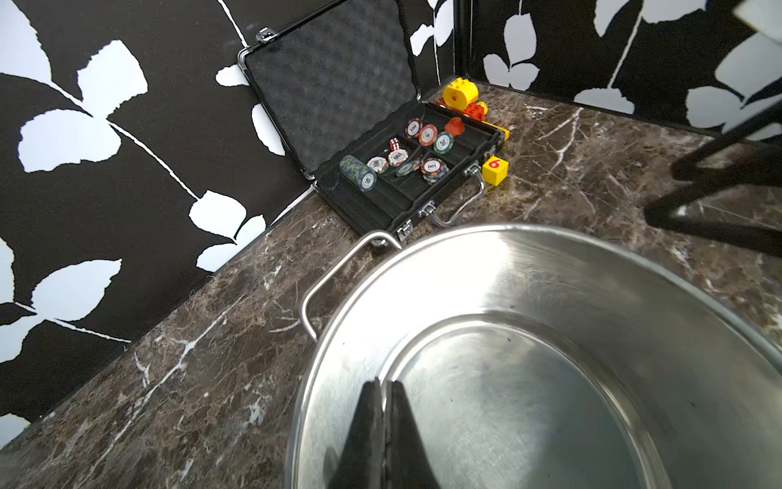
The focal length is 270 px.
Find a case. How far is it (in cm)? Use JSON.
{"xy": [330, 72], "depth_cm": 45.2}
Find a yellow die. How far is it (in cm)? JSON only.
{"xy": [495, 167], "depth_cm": 43.0}
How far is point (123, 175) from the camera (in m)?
0.36
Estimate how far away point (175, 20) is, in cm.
33.5
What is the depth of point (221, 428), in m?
0.33
